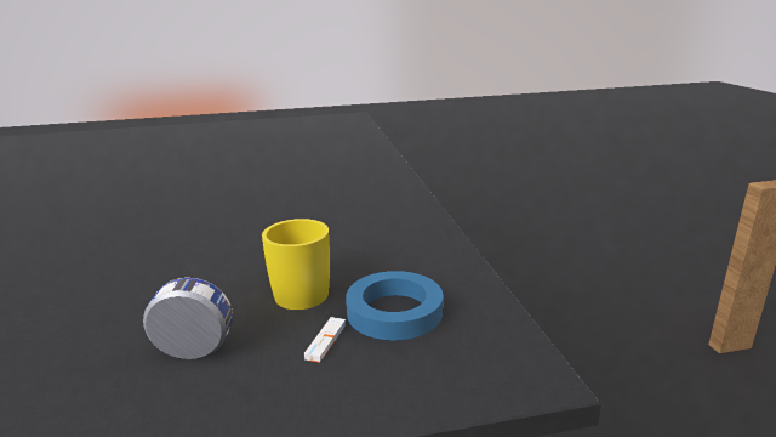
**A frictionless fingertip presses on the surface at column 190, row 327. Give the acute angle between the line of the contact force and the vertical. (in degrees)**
About 90 deg

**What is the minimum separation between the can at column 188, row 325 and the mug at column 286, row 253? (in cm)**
About 7.5 cm

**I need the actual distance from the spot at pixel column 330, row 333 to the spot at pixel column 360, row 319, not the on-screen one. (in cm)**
About 3.7 cm

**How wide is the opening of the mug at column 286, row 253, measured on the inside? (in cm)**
About 7.0 cm

